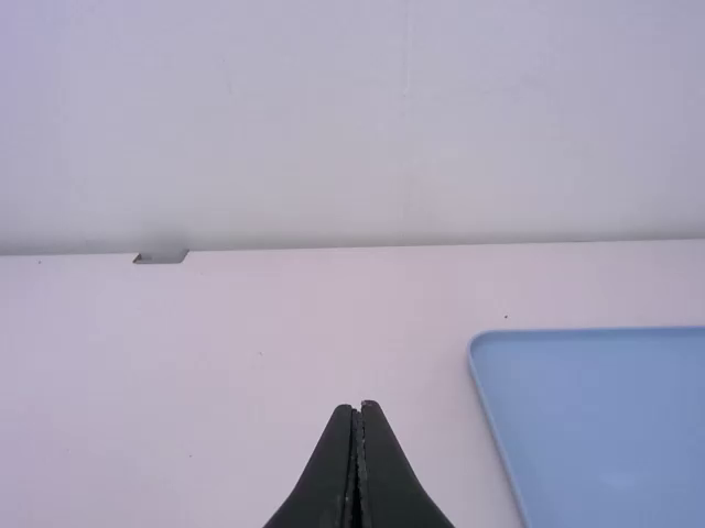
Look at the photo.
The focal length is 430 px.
From the viewpoint of this photo, the point at column 255, row 320 is 44 cm away.
The distance between the lens and the point at column 20, row 216 is 57 cm.
The estimated depth of the point at column 133, row 261 from the camera is 55 cm.
The actual distance between the point at column 119, row 355 and the point at column 255, row 320 is close to 13 cm.
In camera coordinates, the point at column 398, row 477 has a depth of 6 cm.
Along the camera's viewing axis, the point at column 51, row 157 is 53 cm out.
